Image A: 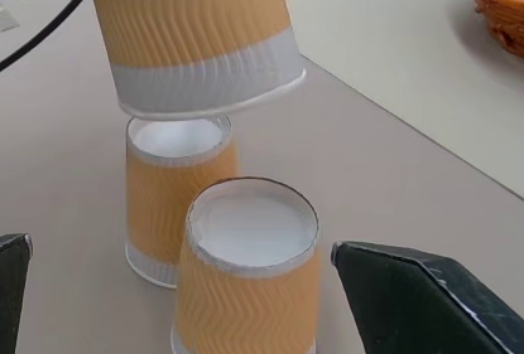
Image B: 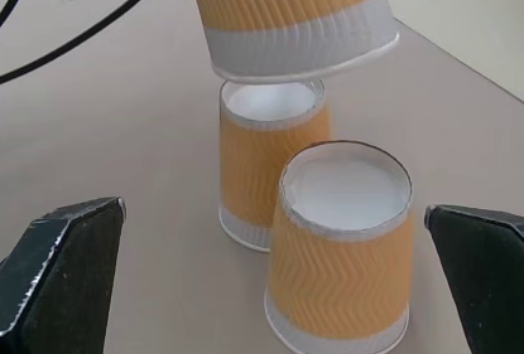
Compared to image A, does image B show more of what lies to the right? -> no
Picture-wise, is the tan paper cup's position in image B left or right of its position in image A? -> right
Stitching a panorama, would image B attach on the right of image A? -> no
